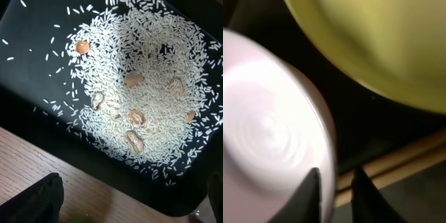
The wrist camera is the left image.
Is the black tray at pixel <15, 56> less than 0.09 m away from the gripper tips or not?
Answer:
No.
